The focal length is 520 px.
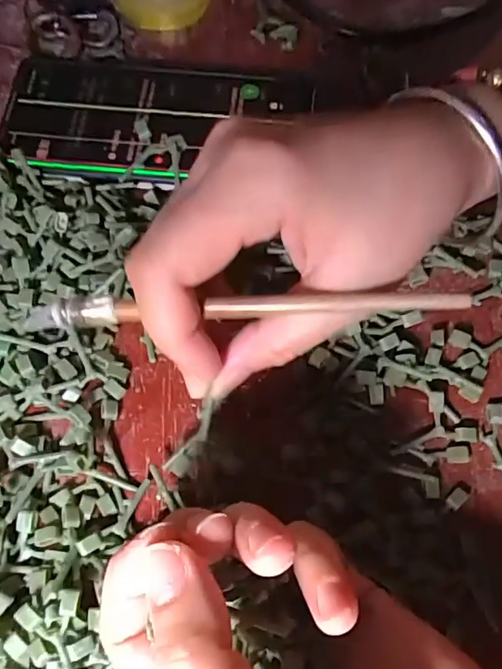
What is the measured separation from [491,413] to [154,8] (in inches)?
11.99

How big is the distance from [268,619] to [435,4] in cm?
36.8

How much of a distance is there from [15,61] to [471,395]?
0.315 metres

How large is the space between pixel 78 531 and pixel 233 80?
24.8 cm

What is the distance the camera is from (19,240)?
264mm

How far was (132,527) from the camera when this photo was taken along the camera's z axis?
20.8cm

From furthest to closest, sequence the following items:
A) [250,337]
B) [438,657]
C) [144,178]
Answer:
1. [144,178]
2. [250,337]
3. [438,657]

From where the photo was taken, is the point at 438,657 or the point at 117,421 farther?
the point at 117,421

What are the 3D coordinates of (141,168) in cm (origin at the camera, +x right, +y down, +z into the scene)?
(-5.4, -7.9, 28.2)

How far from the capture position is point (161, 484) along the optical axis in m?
0.208

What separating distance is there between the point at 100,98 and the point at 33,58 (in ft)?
0.175

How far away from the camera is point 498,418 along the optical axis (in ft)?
0.730

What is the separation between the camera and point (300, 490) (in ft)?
0.696

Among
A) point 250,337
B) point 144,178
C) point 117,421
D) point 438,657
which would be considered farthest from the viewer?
point 144,178

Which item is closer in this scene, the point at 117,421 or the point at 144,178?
the point at 117,421

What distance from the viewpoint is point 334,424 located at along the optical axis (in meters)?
0.226

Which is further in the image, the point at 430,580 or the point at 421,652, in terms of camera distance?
the point at 430,580

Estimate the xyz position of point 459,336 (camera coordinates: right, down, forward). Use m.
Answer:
(0.098, 0.005, 0.241)

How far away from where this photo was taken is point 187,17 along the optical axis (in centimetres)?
34.9

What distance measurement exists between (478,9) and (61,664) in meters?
0.410

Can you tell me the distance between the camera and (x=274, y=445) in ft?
0.729

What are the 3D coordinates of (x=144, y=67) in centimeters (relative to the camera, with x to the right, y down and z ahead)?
(-5.8, -14.3, 32.1)

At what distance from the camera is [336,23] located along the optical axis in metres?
0.345
